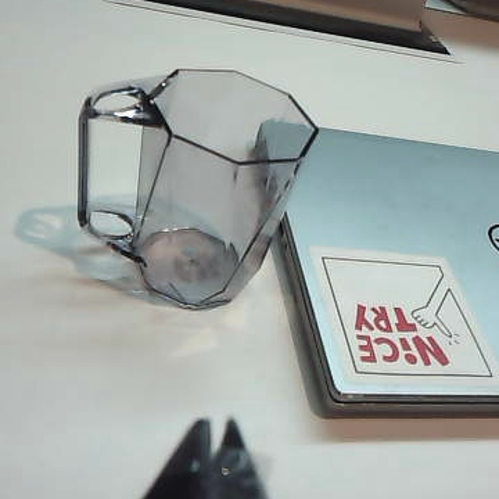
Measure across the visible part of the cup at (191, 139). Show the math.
Real span ≈ 10.9 cm
Opposite edges: (136, 267), (222, 69)
Apparent span = √((222 - 136)² + (267 - 69)²) = 216 px
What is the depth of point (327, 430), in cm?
29.1
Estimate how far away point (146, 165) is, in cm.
28.5
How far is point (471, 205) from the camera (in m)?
0.440
